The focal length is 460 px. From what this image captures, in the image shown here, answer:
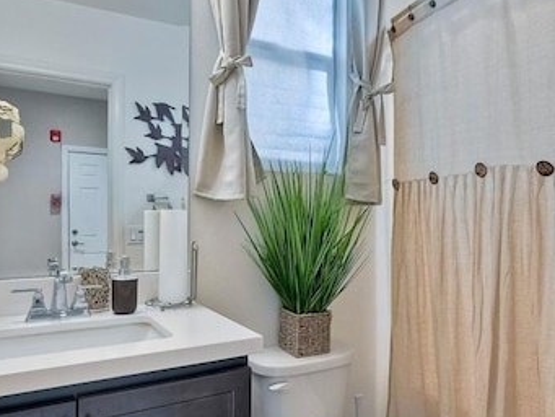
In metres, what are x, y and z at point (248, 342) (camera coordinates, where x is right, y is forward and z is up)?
(-0.07, 1.17, -0.34)

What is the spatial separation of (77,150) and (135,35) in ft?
1.45

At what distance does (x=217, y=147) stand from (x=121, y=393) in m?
0.88

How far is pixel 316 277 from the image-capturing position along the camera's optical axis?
168cm

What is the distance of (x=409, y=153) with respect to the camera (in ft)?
6.19

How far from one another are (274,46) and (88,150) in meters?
0.82

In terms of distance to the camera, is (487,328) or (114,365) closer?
(114,365)

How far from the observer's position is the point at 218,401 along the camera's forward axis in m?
1.13

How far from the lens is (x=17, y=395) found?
3.10 feet

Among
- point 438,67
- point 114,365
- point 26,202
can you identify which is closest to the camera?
point 114,365

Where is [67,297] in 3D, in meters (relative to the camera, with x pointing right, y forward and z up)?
(-0.62, 1.42, -0.27)

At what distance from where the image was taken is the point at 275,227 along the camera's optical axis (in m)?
1.69

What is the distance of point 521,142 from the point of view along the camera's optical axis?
141 centimetres

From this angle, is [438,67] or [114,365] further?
[438,67]

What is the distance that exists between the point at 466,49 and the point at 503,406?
4.02 ft

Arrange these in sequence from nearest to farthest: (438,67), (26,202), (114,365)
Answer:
(114,365), (26,202), (438,67)

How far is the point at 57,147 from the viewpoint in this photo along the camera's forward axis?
1.49 m

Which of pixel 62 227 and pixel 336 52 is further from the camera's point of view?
pixel 336 52

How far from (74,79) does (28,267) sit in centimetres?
61

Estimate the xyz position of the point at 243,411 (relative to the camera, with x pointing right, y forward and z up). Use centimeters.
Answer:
(-8, 116, -51)

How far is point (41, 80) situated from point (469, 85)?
1418 mm

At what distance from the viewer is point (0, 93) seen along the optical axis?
1424 mm

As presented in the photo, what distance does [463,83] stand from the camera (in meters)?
1.62
